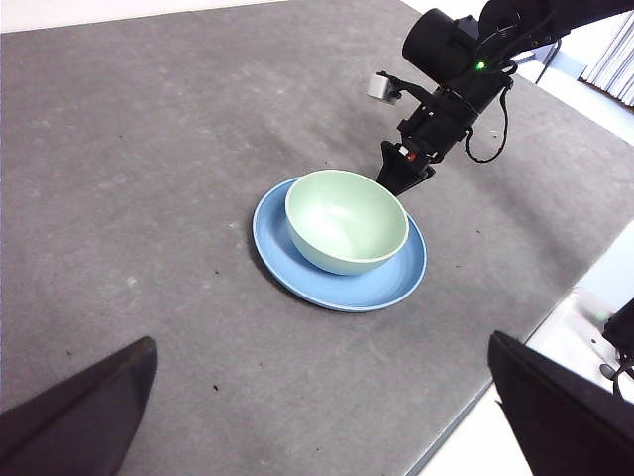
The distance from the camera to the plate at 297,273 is 47.4 cm.
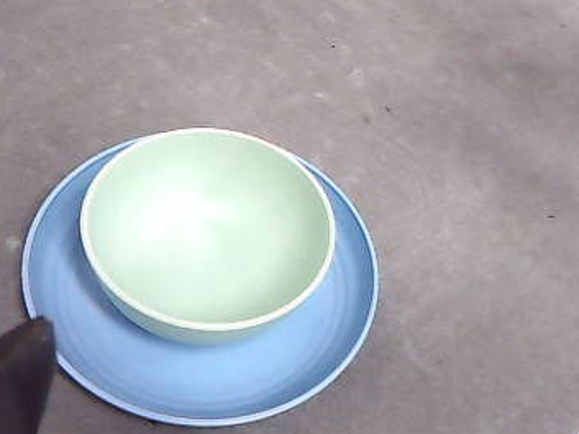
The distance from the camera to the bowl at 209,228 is 47.9 cm.
